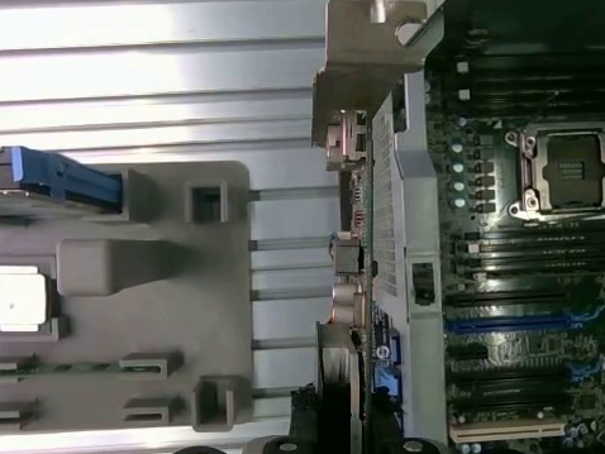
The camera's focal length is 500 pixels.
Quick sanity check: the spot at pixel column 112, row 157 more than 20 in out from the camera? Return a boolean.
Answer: false
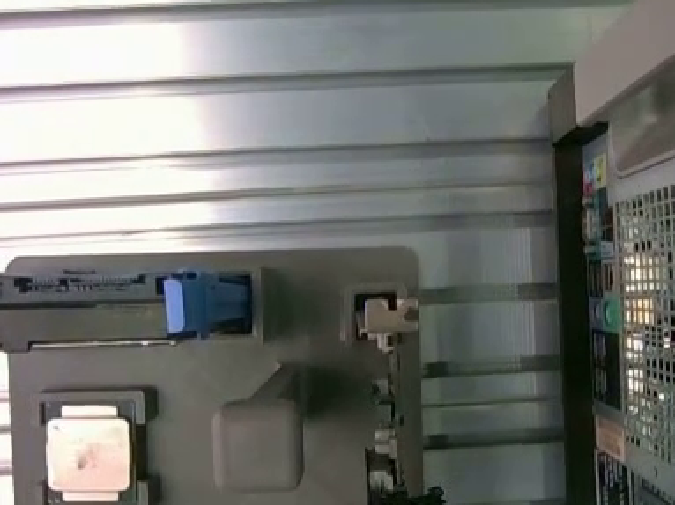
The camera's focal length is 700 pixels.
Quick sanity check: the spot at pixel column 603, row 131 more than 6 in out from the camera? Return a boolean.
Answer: true
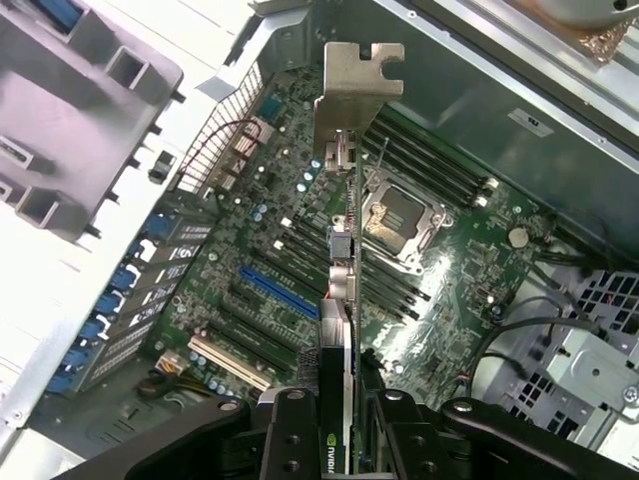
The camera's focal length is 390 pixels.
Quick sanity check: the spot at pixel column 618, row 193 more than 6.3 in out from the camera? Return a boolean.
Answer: true
